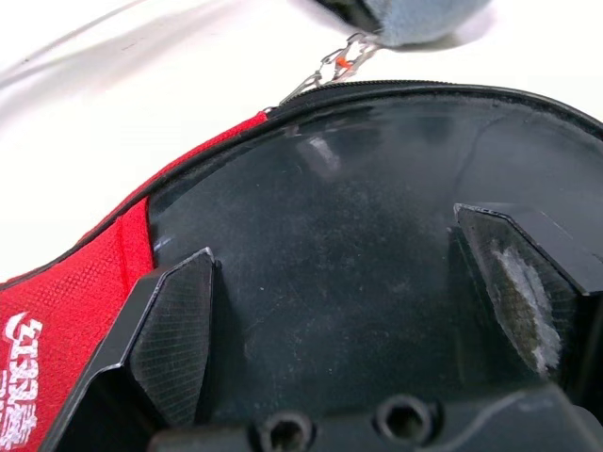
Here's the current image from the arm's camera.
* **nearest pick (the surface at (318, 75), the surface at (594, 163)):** the surface at (594, 163)
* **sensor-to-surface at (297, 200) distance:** 11cm
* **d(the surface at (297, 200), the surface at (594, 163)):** 9cm
